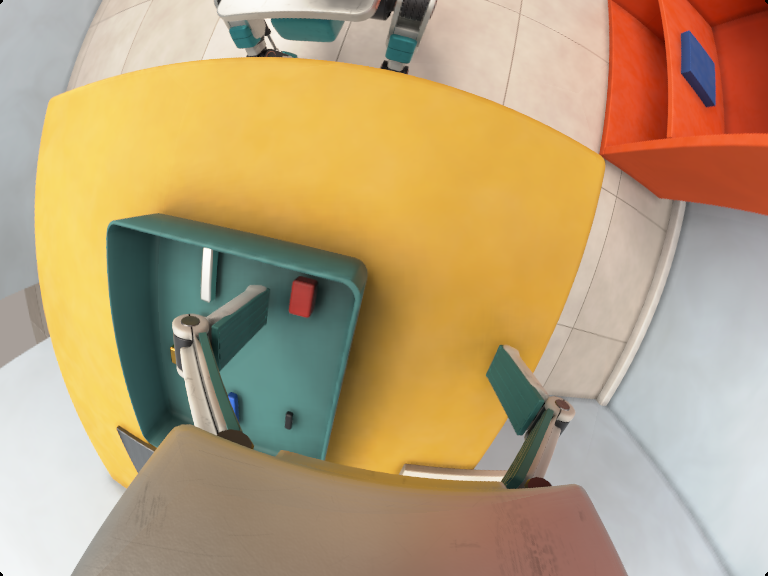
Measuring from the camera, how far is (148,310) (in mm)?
176

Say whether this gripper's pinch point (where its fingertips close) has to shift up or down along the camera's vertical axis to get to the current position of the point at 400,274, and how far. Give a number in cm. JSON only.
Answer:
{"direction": "up", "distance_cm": 3.7}

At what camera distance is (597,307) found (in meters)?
1.023

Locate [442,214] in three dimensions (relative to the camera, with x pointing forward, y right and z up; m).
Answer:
(0.164, 0.034, 0.043)

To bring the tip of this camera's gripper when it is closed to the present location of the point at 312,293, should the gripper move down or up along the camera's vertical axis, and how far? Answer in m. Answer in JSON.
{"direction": "up", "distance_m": 0.025}

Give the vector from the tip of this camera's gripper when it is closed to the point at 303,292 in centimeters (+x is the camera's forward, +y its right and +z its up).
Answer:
(-0.7, -4.7, 2.6)

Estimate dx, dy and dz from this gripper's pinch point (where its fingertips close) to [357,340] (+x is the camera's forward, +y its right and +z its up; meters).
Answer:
(0.019, -0.018, -0.006)

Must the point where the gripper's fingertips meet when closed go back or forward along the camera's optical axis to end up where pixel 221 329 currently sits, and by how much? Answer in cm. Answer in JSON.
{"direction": "back", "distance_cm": 6.0}

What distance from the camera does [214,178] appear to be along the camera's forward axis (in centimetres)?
15.8

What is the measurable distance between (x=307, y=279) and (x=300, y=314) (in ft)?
0.070

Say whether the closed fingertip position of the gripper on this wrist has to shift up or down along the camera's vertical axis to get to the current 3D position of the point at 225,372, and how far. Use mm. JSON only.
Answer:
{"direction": "down", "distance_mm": 39}

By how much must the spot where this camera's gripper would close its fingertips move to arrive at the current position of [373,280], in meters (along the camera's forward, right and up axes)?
(0.006, -0.006, 0.033)

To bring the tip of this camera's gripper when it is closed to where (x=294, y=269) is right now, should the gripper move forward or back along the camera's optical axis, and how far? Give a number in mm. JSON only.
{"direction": "back", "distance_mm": 46}

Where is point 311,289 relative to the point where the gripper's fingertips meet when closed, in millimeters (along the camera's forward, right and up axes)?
(-8, -42, 28)

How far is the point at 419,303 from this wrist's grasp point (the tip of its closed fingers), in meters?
0.031

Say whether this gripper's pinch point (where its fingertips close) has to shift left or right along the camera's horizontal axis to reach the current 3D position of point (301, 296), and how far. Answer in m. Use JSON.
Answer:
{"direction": "left", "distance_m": 0.048}

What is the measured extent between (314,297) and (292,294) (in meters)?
0.013

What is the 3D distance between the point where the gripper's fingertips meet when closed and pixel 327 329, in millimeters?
40

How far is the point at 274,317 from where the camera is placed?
7.19 inches
